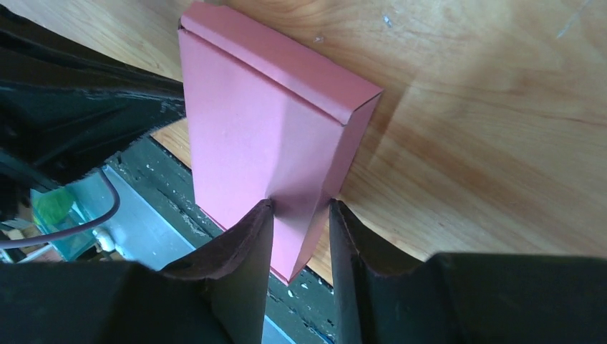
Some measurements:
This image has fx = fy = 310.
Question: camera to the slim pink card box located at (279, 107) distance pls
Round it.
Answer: 4 in.

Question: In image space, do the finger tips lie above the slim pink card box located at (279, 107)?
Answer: No.

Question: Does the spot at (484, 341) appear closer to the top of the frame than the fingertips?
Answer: No.

